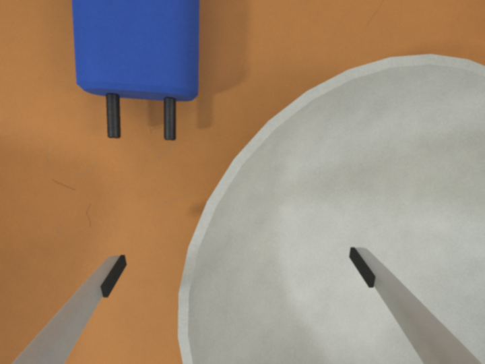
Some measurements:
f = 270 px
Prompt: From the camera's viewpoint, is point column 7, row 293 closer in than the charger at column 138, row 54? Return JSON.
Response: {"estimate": false}

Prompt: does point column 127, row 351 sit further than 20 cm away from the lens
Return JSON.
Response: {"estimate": false}

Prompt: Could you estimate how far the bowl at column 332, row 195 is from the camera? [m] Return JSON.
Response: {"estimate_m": 0.126}

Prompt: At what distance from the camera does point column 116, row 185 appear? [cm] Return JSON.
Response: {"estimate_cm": 11.0}

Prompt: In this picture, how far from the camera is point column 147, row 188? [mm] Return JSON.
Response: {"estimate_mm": 112}

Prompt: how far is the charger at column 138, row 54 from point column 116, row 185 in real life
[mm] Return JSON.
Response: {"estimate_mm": 53}

